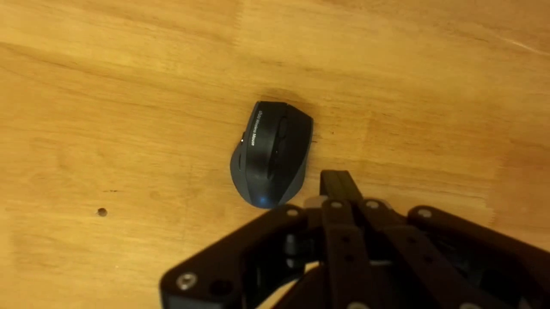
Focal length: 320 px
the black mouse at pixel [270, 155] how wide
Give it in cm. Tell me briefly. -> It's about 6.2 centimeters across.
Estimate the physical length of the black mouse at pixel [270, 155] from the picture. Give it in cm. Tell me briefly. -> Roughly 9.3 centimeters.
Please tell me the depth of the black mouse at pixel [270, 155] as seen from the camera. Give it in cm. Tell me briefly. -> Looks like 25.6 centimeters.
